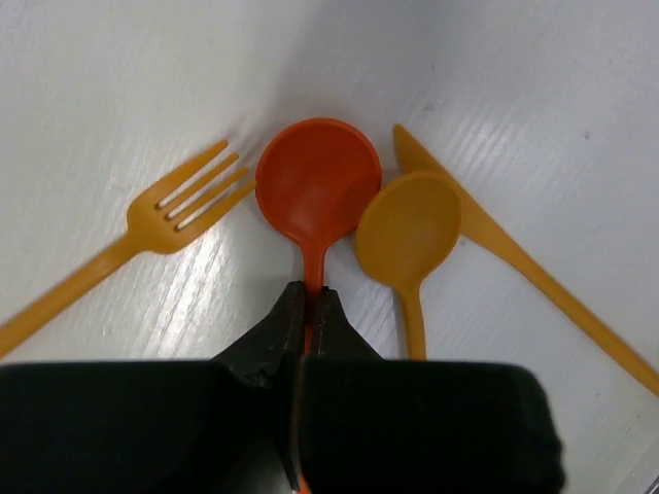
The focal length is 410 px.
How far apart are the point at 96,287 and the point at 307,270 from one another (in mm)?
75

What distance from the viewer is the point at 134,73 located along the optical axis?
12.6cm

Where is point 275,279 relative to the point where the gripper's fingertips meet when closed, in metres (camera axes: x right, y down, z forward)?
(-0.014, -0.006, 0.000)

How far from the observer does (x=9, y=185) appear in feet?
0.427

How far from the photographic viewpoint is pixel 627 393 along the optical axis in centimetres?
18.4

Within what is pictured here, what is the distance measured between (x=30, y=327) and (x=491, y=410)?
0.164m

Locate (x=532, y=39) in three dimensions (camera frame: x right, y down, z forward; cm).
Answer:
(7.0, -7.3, 13.7)

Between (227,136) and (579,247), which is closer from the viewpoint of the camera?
(227,136)

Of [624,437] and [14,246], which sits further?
[624,437]

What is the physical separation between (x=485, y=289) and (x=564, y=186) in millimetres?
49

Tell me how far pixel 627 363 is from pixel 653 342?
0.049 ft

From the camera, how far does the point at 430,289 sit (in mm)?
158

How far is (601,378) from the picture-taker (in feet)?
0.589

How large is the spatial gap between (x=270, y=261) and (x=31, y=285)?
83 mm

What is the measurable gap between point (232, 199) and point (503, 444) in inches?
4.78

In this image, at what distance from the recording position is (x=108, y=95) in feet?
0.415

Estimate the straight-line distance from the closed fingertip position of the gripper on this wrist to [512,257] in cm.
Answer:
8.0

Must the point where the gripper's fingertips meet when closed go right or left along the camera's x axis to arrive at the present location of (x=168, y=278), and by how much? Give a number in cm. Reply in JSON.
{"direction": "left", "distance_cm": 5.2}

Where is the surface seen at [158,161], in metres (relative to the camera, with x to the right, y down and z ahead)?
(-0.057, -0.030, 0.134)

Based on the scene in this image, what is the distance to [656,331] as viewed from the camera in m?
0.176

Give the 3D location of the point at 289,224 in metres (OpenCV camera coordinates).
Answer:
(-0.014, -0.009, 0.138)

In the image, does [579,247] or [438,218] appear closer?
[438,218]

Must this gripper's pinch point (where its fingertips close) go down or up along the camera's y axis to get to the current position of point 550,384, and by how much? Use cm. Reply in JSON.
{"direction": "down", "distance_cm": 4.2}

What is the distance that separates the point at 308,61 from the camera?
5.15 inches

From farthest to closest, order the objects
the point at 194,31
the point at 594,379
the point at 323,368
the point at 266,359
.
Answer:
1. the point at 594,379
2. the point at 194,31
3. the point at 266,359
4. the point at 323,368

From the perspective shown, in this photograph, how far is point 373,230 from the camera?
0.451 ft

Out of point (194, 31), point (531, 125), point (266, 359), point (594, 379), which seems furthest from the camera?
point (594, 379)
